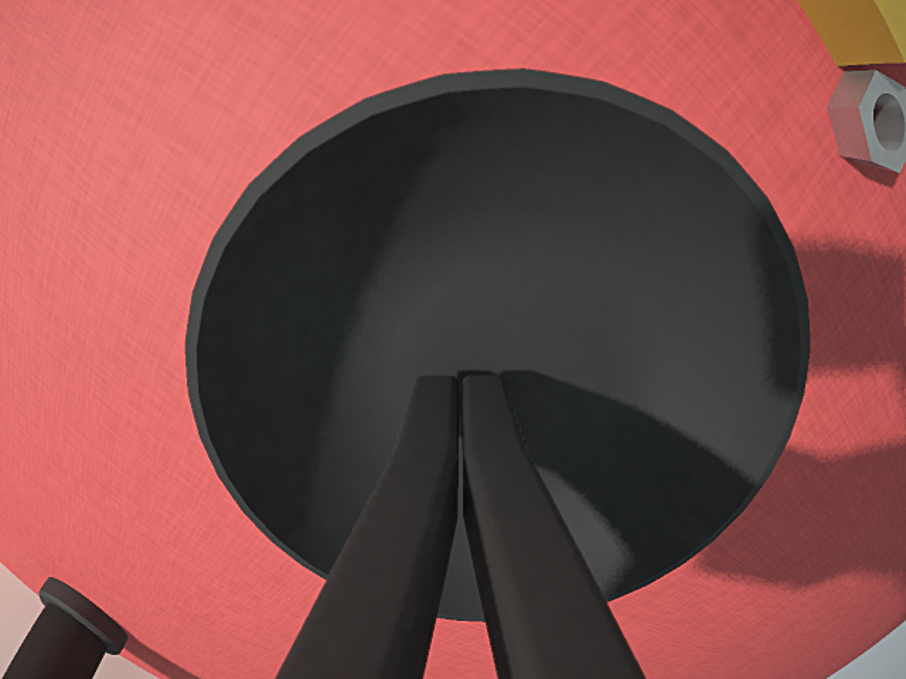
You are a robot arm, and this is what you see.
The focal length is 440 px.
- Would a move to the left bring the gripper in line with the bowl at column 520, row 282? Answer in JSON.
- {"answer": false}
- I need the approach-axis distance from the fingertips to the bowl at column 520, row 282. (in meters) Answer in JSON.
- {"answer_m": 0.009}
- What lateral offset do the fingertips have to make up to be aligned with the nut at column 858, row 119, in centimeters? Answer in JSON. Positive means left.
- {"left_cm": -10.2}
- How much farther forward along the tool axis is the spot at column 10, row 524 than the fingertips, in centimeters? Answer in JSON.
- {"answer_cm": 2.4}
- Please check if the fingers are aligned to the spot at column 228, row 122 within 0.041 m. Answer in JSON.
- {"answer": false}
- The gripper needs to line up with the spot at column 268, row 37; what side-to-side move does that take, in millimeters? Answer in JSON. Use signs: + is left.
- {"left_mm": 46}
